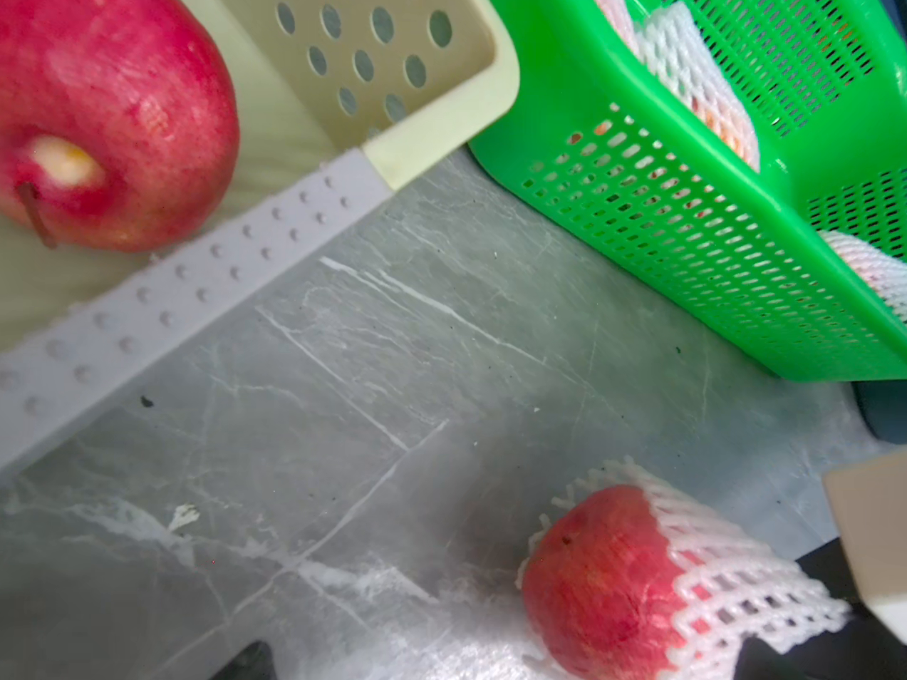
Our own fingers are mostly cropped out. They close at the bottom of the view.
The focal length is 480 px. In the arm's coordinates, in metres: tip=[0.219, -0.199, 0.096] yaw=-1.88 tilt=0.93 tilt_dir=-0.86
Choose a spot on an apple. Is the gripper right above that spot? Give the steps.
Apple: pixel (596, 596)
Going straight down, the gripper lands at: (369, 618)
Offset right in the image ≈ 0.045 m
Offset up in the image ≈ 0.008 m
Image right, in the arm's axes = (cos(yaw), sin(yaw)) = (cos(-1.88), sin(-1.88)) = (-0.304, -0.953)
Image up, in the arm's axes = (-sin(yaw), cos(yaw)) = (0.953, -0.304)
Move = offset right · image right + offset up · image up = 0.045 · (-0.304, -0.953) + 0.008 · (0.953, -0.304) = (-0.006, -0.045) m
Goal = tip + move = (0.219, -0.199) + (-0.006, -0.045) = (0.213, -0.244) m
Distance to move = √((-0.006)² + (-0.045)²) = 0.045 m
Lined up (within 0.02 m)? 0.045 ≥ 0.02, so no
